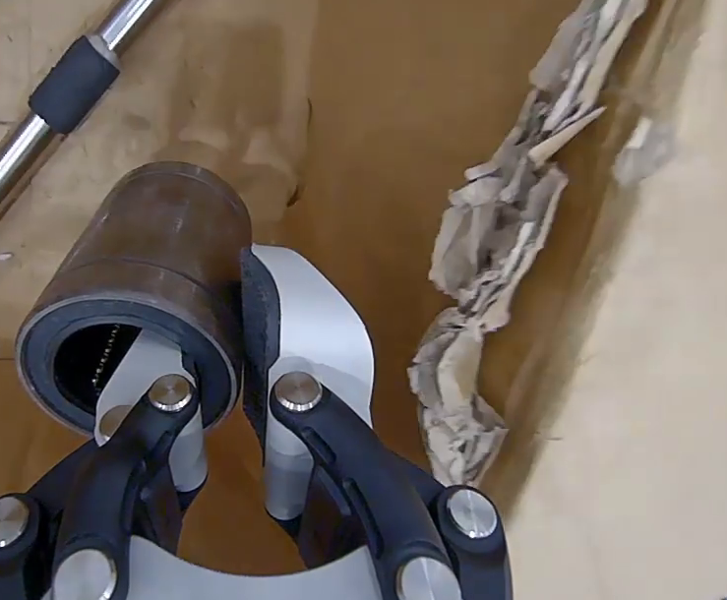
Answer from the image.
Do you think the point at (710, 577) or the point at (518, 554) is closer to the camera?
The point at (518, 554).

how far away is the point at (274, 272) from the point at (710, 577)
182 millimeters.

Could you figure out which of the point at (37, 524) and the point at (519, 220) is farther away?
The point at (519, 220).

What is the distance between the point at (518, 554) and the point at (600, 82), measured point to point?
104 millimeters.

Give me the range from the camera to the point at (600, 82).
83 millimeters.

